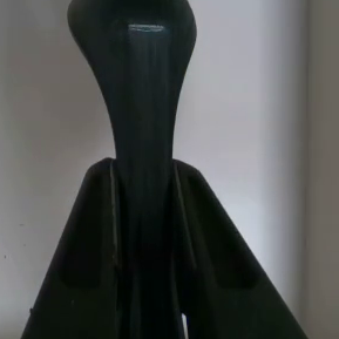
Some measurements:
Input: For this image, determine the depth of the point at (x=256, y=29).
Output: 26 cm.
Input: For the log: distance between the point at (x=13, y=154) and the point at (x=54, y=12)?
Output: It's about 9 cm.
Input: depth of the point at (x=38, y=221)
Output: Looks like 25 cm.
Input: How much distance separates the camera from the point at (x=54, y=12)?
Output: It's about 23 cm away.
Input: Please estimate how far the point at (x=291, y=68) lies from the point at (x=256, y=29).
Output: Straight line: 3 cm.
